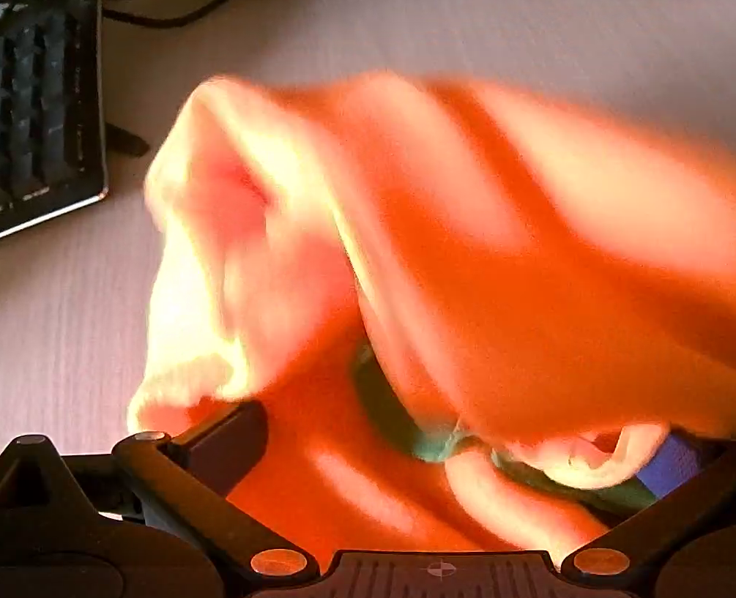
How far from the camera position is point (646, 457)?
105 mm

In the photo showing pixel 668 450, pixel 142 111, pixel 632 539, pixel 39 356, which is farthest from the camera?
pixel 142 111

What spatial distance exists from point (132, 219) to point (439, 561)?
20.3 cm

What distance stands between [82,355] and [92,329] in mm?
11

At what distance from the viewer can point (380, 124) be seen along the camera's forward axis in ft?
0.370

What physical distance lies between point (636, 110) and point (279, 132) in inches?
8.15

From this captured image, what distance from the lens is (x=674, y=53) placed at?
266 mm

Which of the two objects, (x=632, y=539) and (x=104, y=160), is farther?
(x=104, y=160)

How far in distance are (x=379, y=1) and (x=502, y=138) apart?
22.3cm

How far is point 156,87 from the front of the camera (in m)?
0.261

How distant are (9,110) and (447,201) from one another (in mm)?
218

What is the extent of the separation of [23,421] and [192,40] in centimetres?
21.7

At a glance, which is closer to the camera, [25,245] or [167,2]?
[25,245]

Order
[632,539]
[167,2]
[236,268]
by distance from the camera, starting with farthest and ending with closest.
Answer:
[167,2] > [236,268] > [632,539]

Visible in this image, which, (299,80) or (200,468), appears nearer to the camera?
(200,468)

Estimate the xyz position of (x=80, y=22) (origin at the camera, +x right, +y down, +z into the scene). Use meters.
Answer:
(-0.147, -0.132, 0.222)

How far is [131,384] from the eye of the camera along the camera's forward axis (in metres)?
0.185

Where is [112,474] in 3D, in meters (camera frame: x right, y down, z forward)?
(-0.048, 0.032, 0.091)

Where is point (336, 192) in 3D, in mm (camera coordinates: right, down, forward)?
(-6, -21, 108)

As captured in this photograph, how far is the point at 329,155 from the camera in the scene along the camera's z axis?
0.109 m

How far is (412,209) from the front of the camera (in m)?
0.108

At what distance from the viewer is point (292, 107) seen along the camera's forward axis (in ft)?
0.380

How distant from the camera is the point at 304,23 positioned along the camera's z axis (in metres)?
0.280
